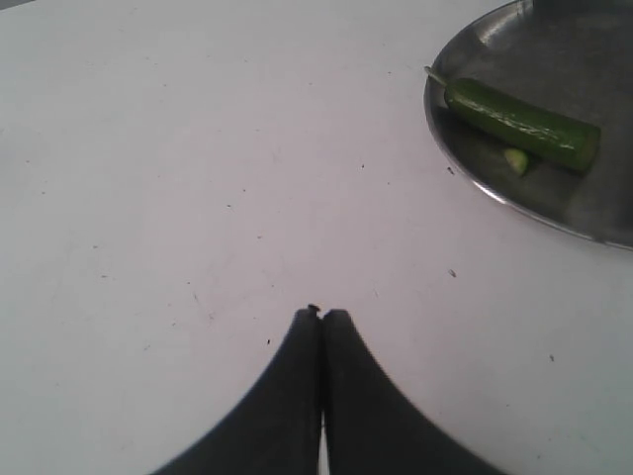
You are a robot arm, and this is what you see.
the plate at column 584, row 68 further from lens than the vegetable at column 519, row 123 Yes
Tell me how far into the scene the spot at column 624, row 365 sits, measured from the camera. 20.2 centimetres
How much further from the camera does the spot at column 329, row 77 appear to be than the spot at column 353, row 336? 29.1 centimetres
what is distance of the spot at column 501, row 287 to the camera 23.6 centimetres
